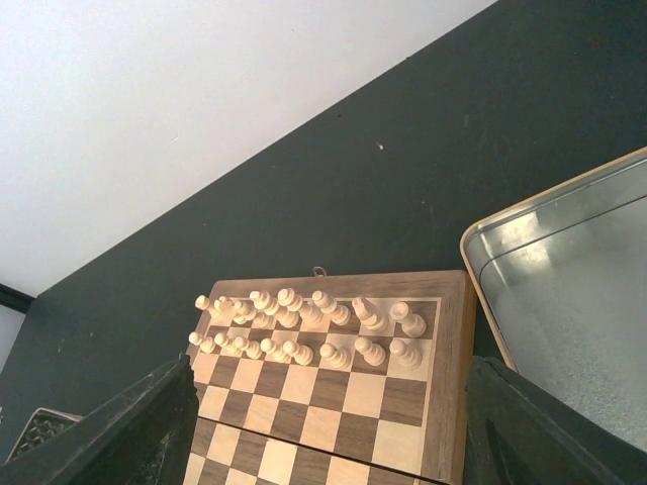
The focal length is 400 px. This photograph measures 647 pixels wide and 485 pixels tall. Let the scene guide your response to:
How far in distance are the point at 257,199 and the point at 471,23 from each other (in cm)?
36.2

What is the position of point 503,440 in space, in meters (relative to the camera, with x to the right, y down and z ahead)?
(0.037, 0.039, 0.078)

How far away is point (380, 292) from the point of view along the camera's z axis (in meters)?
0.326

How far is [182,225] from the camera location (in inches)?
25.11

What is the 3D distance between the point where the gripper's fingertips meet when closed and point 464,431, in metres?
0.202

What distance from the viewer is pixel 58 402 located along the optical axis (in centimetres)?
56.0

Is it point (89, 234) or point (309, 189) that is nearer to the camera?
point (309, 189)

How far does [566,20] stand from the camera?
16.25 inches

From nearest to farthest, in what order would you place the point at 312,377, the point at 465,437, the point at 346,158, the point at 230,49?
the point at 465,437 < the point at 312,377 < the point at 346,158 < the point at 230,49

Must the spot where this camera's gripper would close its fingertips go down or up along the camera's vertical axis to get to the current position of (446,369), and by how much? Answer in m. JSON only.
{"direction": "down", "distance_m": 0.051}

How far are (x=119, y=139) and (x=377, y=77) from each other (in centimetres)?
40.5

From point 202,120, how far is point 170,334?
1.056 ft

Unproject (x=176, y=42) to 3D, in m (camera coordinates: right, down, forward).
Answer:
(-0.189, -0.266, 0.518)

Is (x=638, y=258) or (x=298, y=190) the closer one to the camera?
(x=638, y=258)

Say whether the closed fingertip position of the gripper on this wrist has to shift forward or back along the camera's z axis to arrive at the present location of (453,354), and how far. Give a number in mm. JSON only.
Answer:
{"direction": "forward", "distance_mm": 172}

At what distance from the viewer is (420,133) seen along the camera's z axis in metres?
0.442

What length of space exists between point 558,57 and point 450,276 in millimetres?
269

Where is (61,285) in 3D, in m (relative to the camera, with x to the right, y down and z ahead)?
(-0.526, 0.085, 0.799)

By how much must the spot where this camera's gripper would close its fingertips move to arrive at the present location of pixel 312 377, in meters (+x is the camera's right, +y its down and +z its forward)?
(-0.008, 0.074, 0.223)

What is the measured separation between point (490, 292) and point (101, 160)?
2.021 ft

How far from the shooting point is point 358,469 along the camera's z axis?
0.261 m

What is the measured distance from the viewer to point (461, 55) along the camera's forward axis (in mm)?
478

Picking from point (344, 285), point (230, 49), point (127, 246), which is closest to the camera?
point (344, 285)

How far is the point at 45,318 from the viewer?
747mm

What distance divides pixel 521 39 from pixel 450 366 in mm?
378

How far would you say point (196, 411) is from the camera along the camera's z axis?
0.099 meters

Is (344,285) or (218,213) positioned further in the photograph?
(218,213)
